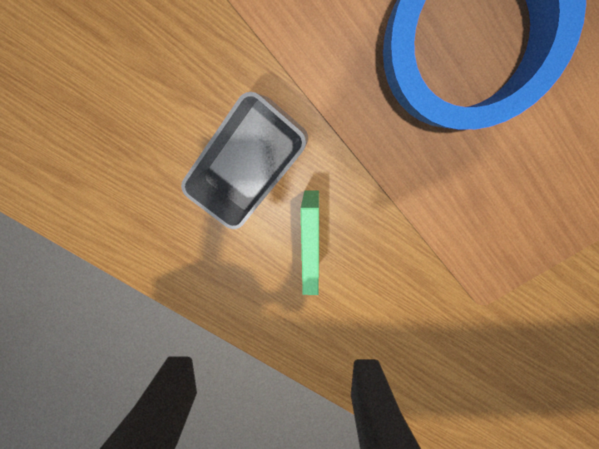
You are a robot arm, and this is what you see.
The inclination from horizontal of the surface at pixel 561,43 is 0°.
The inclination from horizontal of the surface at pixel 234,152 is 0°.
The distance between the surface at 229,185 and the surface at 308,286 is 98 millimetres.
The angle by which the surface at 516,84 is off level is 90°.
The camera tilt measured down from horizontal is 69°.
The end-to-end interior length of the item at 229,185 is 76 millimetres.
